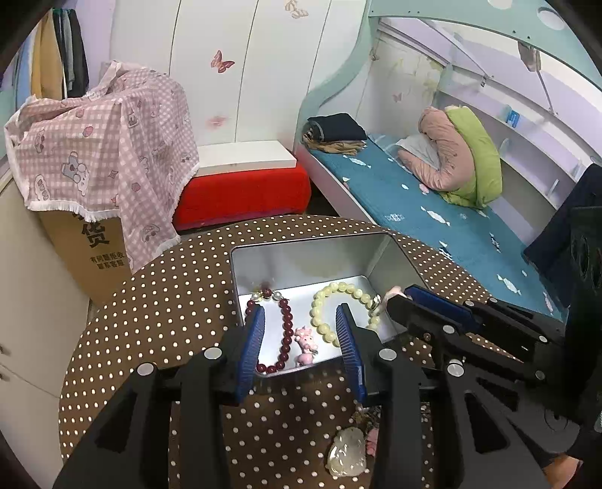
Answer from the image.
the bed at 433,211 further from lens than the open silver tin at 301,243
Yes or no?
yes
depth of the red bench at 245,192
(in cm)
The camera is 113.0 cm from the red bench at 245,192.
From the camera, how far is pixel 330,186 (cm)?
About 113.0 cm.
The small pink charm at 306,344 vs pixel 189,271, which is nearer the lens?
The small pink charm at 306,344, I think.
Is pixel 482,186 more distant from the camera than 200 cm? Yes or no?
no
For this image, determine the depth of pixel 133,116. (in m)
Roughly 0.403 m from the viewpoint.
